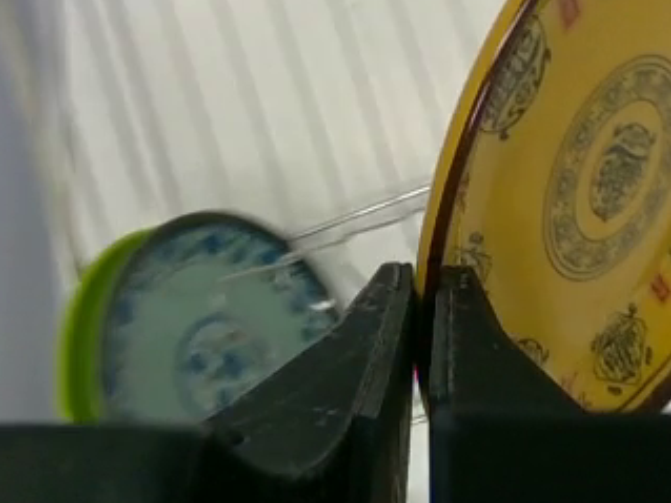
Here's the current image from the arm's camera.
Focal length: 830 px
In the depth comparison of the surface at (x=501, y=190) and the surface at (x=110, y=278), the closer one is the surface at (x=501, y=190).
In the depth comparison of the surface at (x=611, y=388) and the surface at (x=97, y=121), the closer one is the surface at (x=611, y=388).
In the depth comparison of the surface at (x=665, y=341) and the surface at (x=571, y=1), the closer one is the surface at (x=571, y=1).
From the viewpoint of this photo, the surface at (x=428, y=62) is 42.2cm away.
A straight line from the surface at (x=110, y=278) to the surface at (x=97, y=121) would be 15.8cm long.
